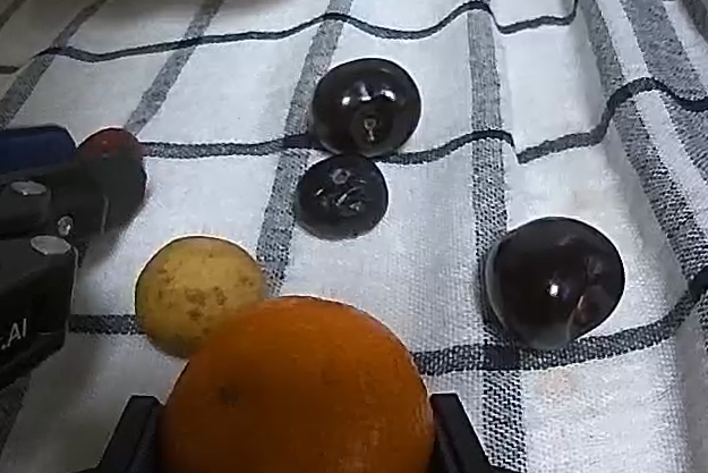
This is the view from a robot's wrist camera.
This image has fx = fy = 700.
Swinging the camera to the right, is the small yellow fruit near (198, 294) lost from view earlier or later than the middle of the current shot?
Earlier
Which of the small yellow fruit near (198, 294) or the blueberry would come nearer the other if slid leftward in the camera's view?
The blueberry
